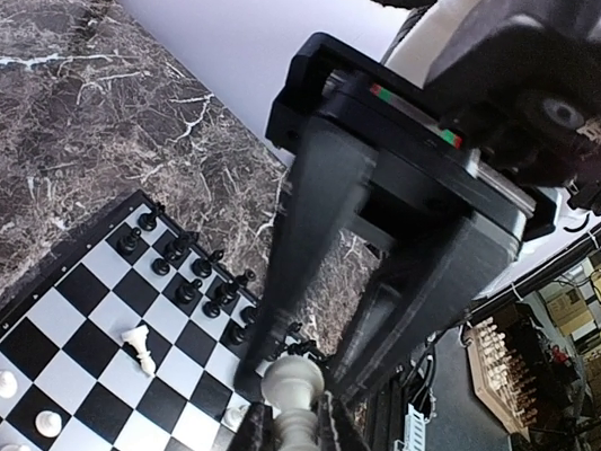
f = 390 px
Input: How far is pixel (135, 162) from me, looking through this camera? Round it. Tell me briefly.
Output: It's roughly 15 inches from the lens.
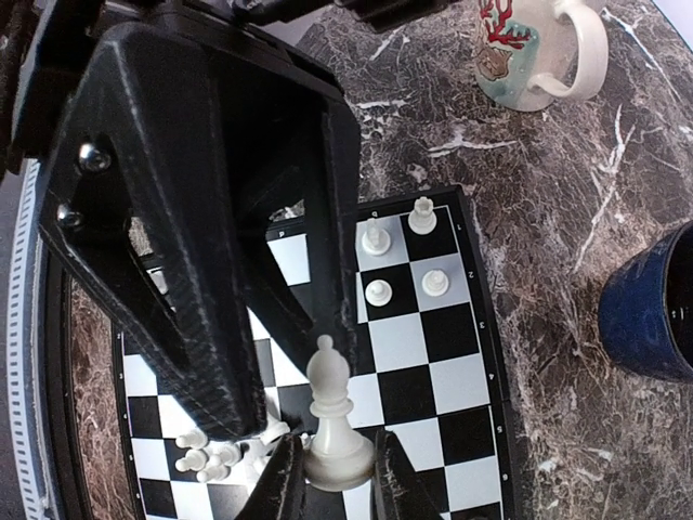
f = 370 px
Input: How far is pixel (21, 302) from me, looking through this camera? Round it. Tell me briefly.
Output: It's roughly 12 inches from the lens.
